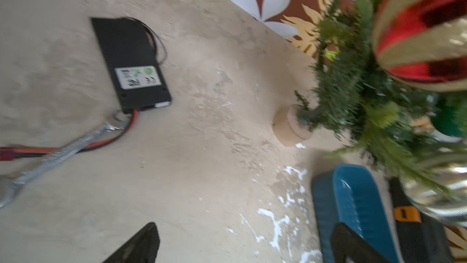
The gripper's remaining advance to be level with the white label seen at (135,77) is 20.0 cm.
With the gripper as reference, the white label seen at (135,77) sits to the left.
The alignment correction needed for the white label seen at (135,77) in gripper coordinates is 16.0 cm left and 4.0 cm up.
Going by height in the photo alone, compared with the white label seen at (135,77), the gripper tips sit lower.
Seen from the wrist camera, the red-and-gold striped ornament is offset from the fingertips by 9.5 cm right.
